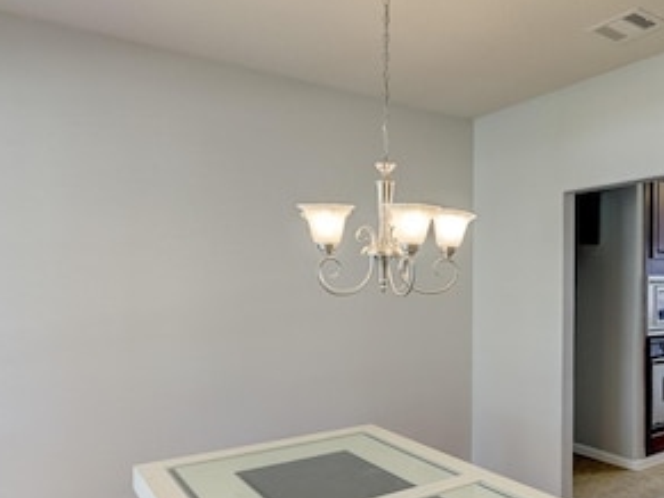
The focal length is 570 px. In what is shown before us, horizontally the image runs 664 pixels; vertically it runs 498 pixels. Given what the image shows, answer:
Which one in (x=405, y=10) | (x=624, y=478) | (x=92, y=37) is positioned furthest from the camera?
(x=624, y=478)

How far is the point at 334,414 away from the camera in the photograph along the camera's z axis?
3.55 meters

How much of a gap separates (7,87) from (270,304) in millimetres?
1525

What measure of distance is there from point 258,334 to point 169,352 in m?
0.46

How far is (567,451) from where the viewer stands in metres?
3.28

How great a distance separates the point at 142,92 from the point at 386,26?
1294 millimetres

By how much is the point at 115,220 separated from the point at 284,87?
1176 millimetres

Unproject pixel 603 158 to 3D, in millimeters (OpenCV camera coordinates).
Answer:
(1562, -519, 3058)

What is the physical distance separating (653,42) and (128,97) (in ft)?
8.51

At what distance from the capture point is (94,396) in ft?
9.92

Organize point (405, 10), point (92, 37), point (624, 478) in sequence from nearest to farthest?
point (405, 10) → point (92, 37) → point (624, 478)

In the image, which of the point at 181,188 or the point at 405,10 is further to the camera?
the point at 181,188

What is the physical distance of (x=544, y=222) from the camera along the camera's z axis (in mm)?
3478

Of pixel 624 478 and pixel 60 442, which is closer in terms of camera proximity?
pixel 60 442

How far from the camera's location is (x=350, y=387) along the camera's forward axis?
3607 millimetres

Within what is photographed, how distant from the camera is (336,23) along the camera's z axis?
9.09 ft

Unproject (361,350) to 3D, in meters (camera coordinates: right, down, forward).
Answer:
(0.22, 0.65, 3.66)

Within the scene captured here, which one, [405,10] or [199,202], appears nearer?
[405,10]

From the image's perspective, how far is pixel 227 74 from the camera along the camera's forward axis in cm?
339

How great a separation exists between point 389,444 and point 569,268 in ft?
5.60

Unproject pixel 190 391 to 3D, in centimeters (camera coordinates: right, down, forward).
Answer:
(-69, 76, 320)

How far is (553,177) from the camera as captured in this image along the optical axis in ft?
11.2

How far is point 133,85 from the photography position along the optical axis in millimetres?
3187
